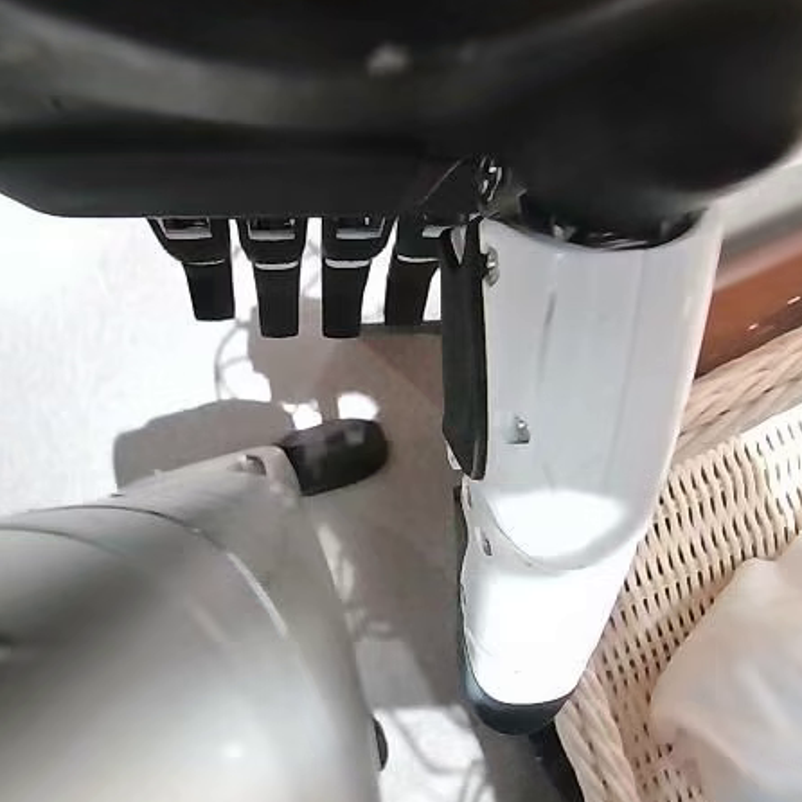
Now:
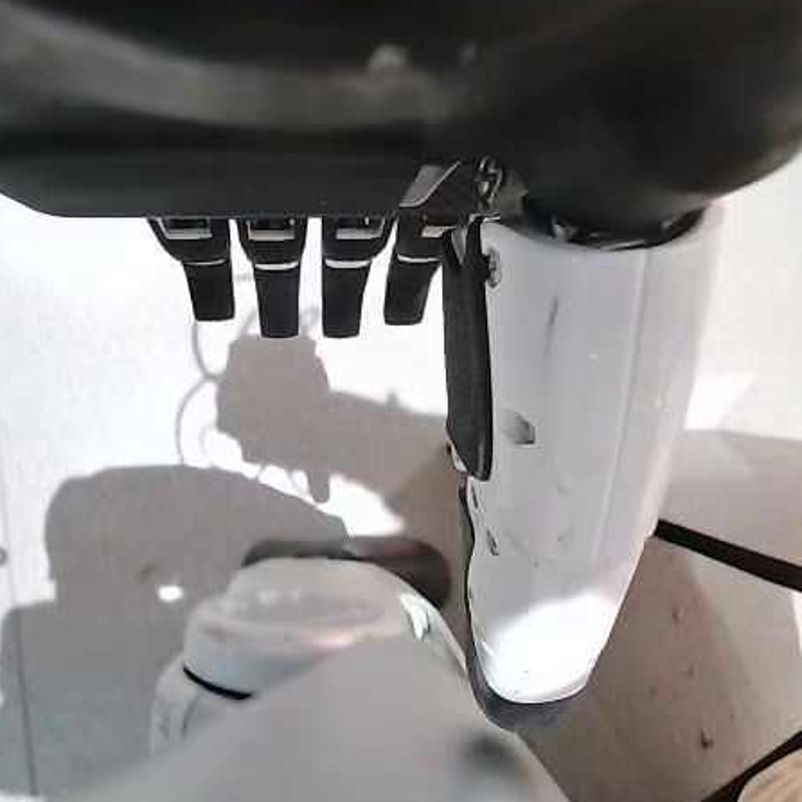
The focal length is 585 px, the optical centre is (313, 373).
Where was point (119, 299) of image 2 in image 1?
[9, 301]
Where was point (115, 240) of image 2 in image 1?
out of view
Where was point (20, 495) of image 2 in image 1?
out of view
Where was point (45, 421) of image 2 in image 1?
out of view
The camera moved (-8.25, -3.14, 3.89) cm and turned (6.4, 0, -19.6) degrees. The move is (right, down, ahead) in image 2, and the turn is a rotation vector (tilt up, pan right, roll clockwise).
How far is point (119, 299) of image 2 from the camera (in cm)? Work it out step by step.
Same point in image 1: (9, 301)
Lens distortion: small
Without the rotation = (9, 301) rotated by (-6.4, 0, 19.6) degrees = (44, 270)
Disparity in x = 44 - 119 = -75 px
Pixels from centre = 44 - 313 = -269 px
Depth = (focal length · move right - pixels from centre · move ahead) / disparity = (585 · (-8.25) - (-269) · 3.89) / (-75) = (-4826.25 - (-1046.41)) / (-75) = -3779.84 / (-75) = 50.4 cm
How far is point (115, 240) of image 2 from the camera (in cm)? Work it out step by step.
Same point in image 1: out of view, so can't triangulate
Estimated depth ≈ 51.6 cm
